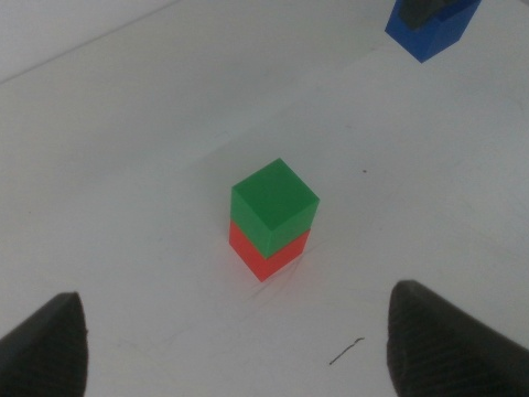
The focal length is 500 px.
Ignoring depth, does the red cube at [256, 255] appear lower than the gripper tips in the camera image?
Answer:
no
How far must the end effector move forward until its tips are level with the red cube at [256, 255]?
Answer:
about 11.2in
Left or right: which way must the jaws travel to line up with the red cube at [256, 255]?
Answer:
right
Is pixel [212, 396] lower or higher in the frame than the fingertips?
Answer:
lower
